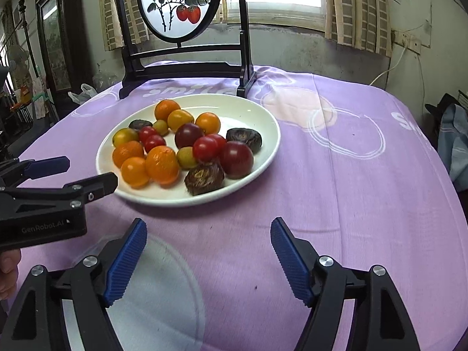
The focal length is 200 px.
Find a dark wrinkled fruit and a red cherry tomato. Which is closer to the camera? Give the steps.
Dark wrinkled fruit: pixel (207, 177), depth: about 19.5 cm
Red cherry tomato: pixel (205, 149), depth: about 21.7 cm
Depths: 19.5 < 21.7
Answer: dark wrinkled fruit
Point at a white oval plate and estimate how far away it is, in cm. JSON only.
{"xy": [236, 112], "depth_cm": 32.5}
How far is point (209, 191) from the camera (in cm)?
19.2
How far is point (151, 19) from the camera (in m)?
0.43
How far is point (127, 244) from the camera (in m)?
0.09
